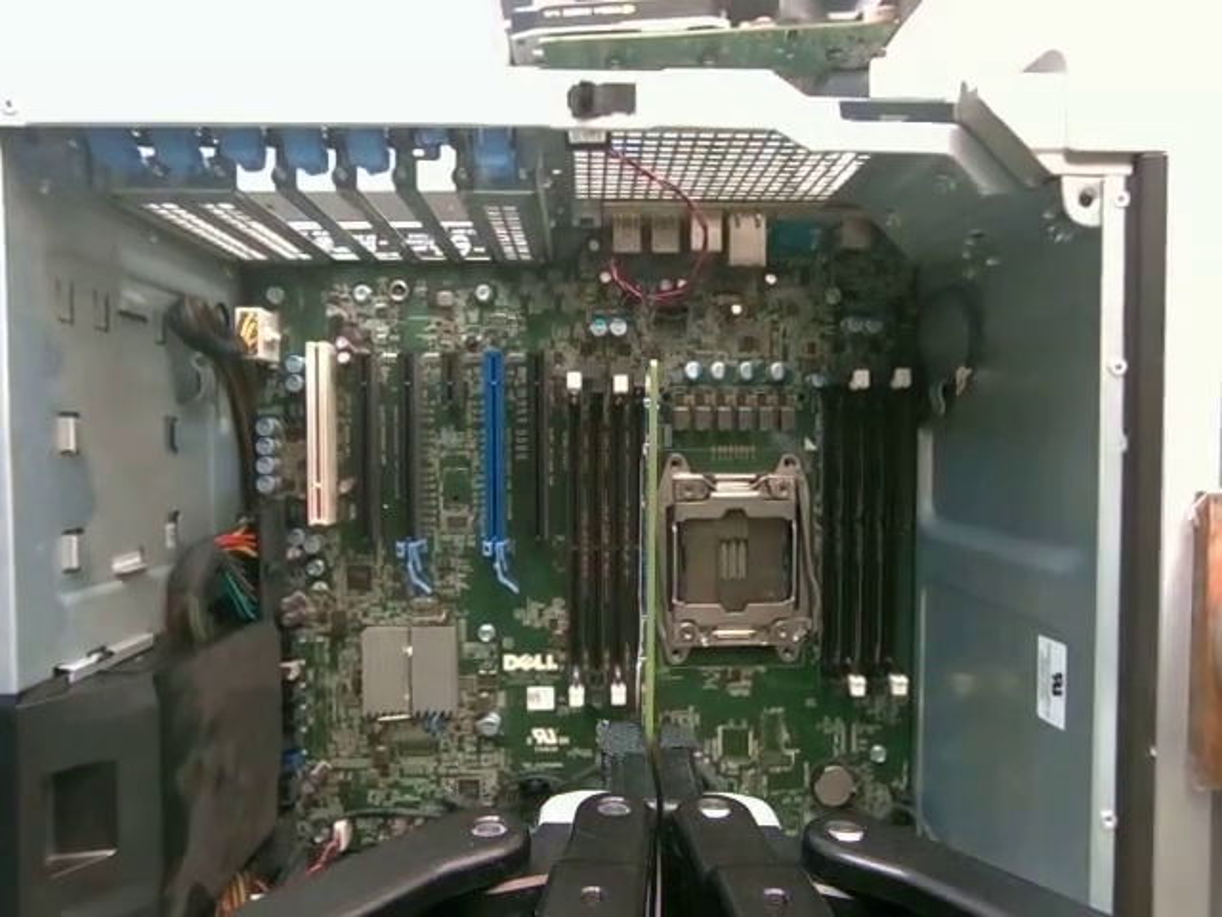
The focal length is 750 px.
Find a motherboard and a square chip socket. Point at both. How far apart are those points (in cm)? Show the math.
Motherboard: pixel (579, 505), depth ≈ 37.1 cm
Square chip socket: pixel (736, 564), depth ≈ 37.4 cm
Offset in the image plane ≈ 8.3 cm
Depth offset = 37.4 - 37.1 = 0.3 cm
Straight-line distance = √(offset in the image plane² + depth offset²) = √(8.3² + 0.3²) = 8.3 cm
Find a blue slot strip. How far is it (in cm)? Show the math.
Pixel: (239, 144)
Opposite edges: (218, 149), (266, 149)
Apparent size = 266 - 218 = 48 px
True size ≈ 1.6 cm
Depth = focal length × true size / apparent size = 750 × 1.6 / 48 = 25.0 cm
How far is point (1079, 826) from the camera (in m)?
0.252
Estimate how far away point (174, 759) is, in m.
0.261
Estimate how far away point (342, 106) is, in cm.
21.6
